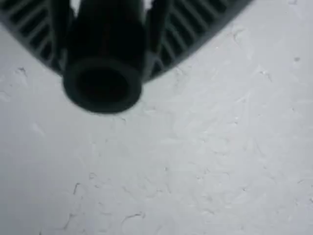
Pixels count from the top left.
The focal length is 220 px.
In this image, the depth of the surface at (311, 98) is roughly 19.2 cm.
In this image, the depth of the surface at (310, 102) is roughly 19.2 cm.
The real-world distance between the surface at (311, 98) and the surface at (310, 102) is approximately 0.3 cm.
